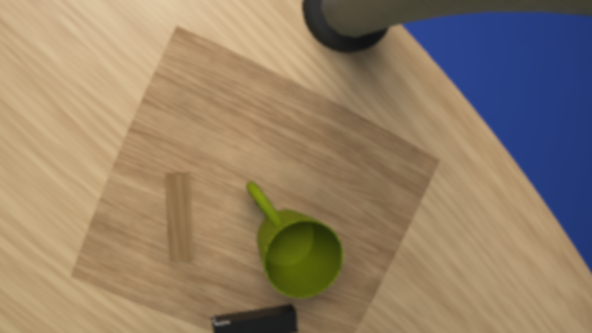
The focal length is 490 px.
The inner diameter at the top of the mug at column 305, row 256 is 70 millimeters.
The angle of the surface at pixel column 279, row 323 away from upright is 89 degrees.
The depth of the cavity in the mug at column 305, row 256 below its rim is 72 millimeters.
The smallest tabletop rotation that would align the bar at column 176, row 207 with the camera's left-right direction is 90 degrees.
